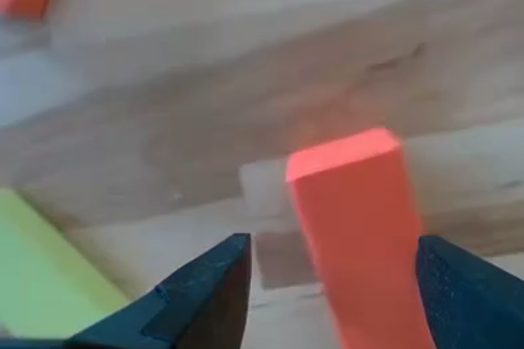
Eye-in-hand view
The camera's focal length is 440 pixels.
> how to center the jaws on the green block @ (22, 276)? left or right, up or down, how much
I'd say 9.8 centimetres to the left and 2.0 centimetres down.
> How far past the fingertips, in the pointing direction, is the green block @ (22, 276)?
I'd say 2.1 centimetres.
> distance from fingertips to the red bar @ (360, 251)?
Something like 0.7 centimetres.
